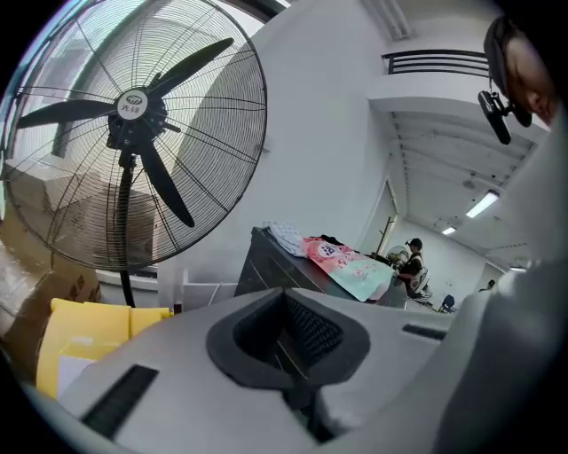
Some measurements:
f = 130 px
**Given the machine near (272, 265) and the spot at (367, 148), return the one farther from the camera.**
The spot at (367, 148)

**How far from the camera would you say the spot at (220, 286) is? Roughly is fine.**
57 cm

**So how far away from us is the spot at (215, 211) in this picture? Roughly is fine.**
40 cm

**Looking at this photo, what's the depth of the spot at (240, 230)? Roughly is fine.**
74 cm

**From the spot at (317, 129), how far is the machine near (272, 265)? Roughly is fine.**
91 cm

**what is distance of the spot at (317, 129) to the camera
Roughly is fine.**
78 cm

